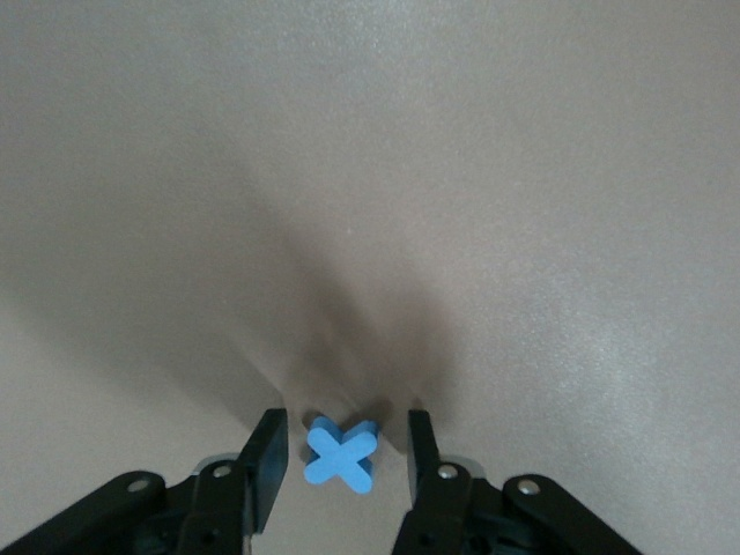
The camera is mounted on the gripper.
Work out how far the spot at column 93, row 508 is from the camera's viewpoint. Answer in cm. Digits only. 10.0
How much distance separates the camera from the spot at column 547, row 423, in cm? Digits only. 15.3
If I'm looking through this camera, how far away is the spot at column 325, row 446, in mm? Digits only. 153
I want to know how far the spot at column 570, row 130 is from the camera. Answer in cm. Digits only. 13.3
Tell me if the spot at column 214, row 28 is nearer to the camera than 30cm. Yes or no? yes
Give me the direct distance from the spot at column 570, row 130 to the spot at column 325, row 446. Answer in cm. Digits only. 12.8
